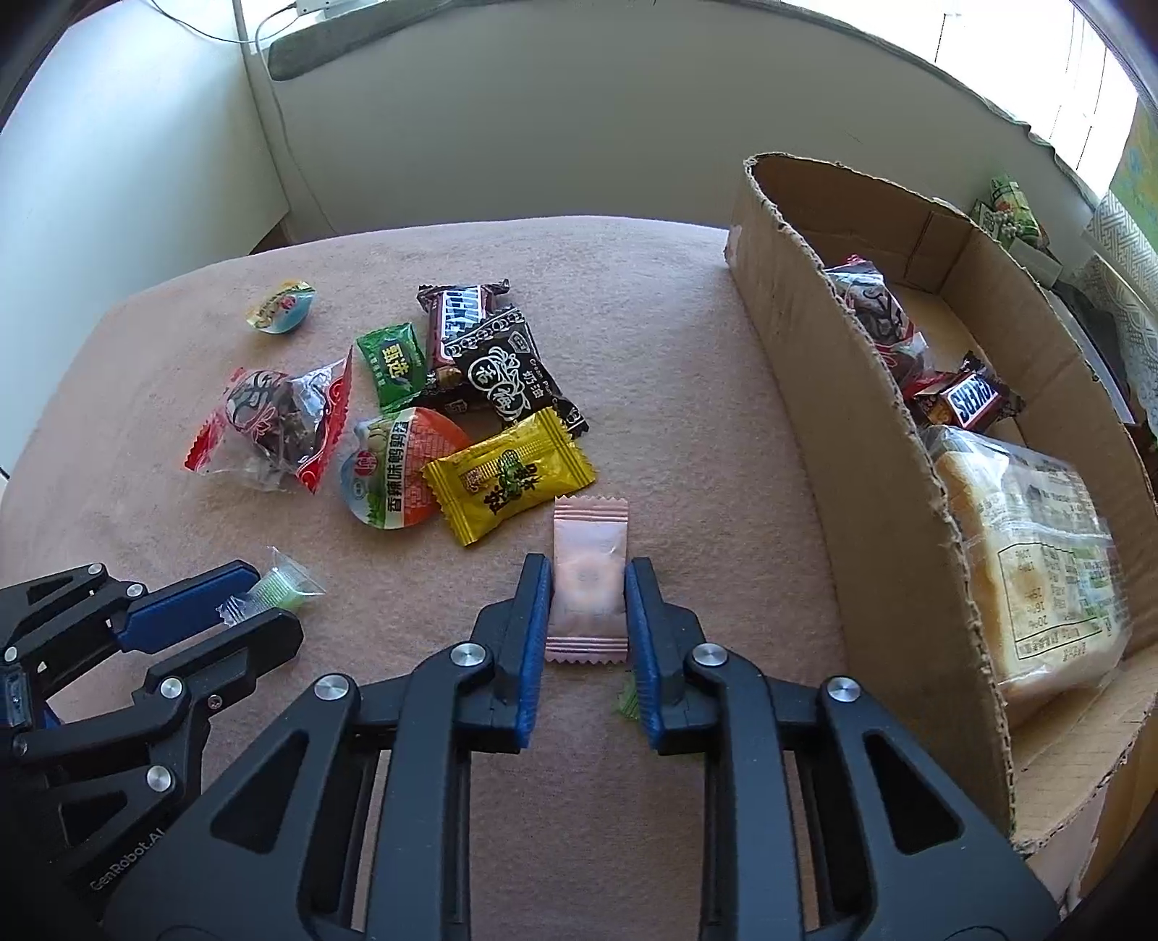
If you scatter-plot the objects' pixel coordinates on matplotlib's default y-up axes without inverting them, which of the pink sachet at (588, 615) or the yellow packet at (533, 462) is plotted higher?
the pink sachet
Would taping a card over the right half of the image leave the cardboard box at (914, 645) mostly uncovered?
no
